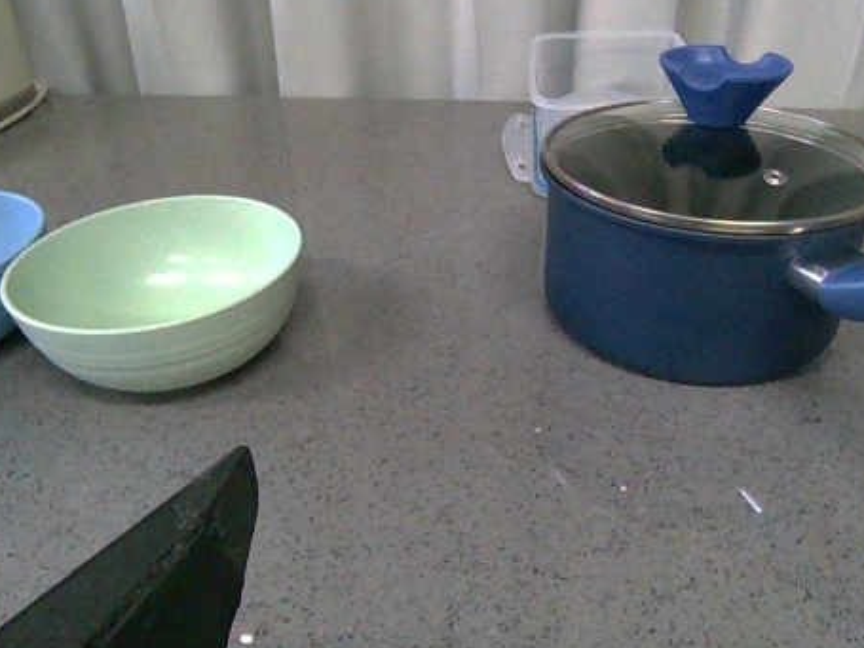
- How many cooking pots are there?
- Just one.
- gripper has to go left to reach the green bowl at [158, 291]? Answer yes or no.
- yes
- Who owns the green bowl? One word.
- Unknown.
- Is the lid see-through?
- Yes, the lid is made of clear glass.
